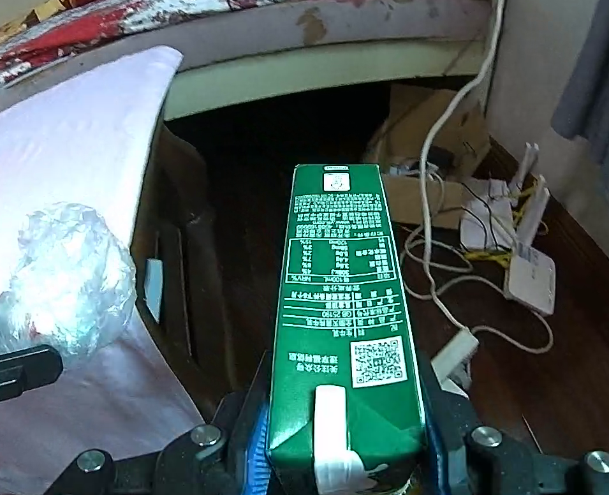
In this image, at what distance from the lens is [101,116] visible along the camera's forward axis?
1.291 ft

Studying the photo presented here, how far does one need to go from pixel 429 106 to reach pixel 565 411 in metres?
0.762

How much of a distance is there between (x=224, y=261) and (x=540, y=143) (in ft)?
2.522

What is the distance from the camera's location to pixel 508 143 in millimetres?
887

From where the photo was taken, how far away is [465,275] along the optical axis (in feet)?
2.385

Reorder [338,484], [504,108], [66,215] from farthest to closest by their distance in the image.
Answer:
[504,108] → [66,215] → [338,484]

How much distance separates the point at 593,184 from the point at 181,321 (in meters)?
0.834

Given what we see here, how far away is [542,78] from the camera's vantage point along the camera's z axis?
2.279 feet

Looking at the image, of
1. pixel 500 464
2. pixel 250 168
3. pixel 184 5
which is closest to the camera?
pixel 500 464

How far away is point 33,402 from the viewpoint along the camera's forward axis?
0.865 ft

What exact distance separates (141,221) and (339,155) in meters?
0.839

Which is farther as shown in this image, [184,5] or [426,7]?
[426,7]

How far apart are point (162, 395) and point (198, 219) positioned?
1.766ft

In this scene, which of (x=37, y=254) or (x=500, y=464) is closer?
(x=500, y=464)

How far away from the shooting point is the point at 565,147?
69.5 centimetres

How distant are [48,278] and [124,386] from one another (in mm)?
160

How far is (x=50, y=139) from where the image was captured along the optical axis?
38.3cm

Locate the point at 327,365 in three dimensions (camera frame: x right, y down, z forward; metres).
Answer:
(0.006, 0.030, 0.097)

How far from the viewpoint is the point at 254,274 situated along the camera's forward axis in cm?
79.6

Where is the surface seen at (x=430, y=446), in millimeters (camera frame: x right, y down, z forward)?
(27, 45, 76)

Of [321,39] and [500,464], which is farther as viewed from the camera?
[321,39]

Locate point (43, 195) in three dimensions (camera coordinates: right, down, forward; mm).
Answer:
(-235, -47, 293)

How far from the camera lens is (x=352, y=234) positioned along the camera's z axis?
0.440 feet
